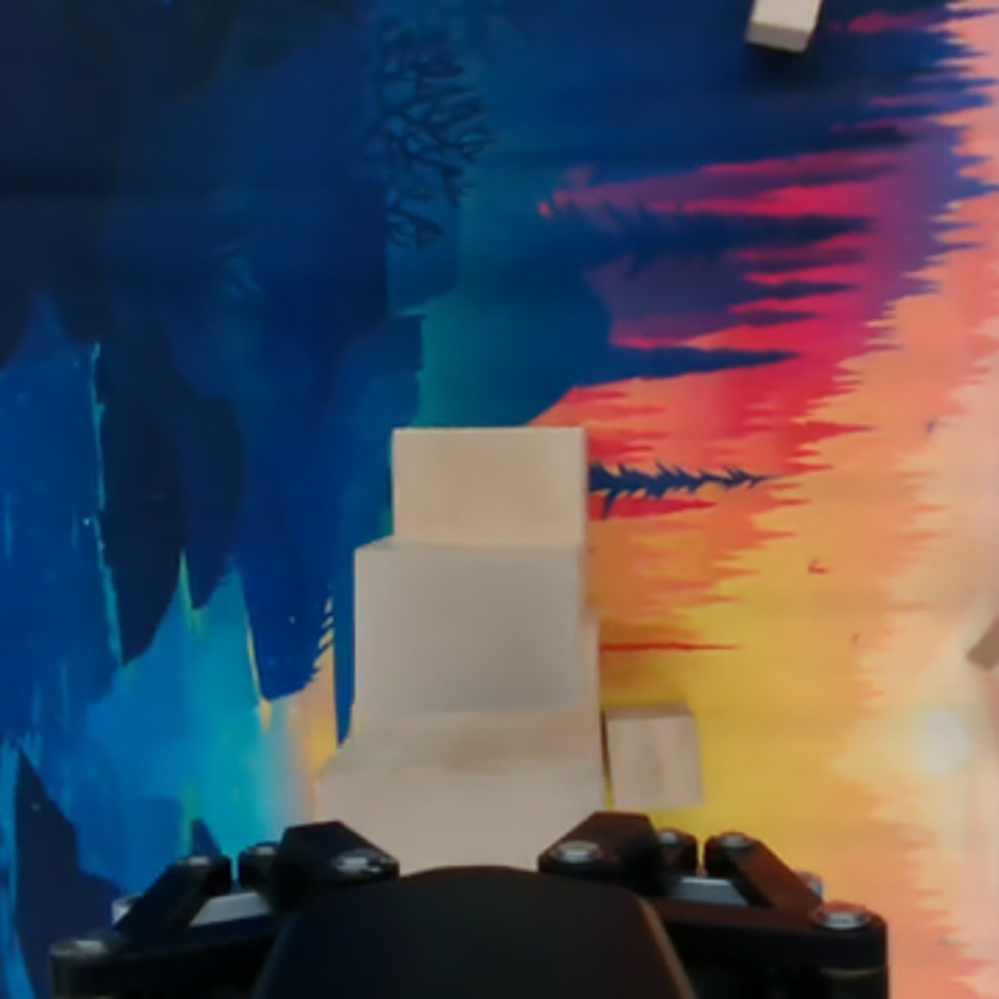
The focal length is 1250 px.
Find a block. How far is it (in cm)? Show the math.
Position in the image: (487, 484)
Edge pixels: (395, 487), (586, 487)
Span in the image = 586 - 395 = 191 px
True span: about 5.9 cm
Distance = focal length * true span / span in the image = 1250 * 5.9 / 191 = 38.6 cm
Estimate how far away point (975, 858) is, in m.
0.433
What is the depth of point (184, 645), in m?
0.460
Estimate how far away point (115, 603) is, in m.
0.462
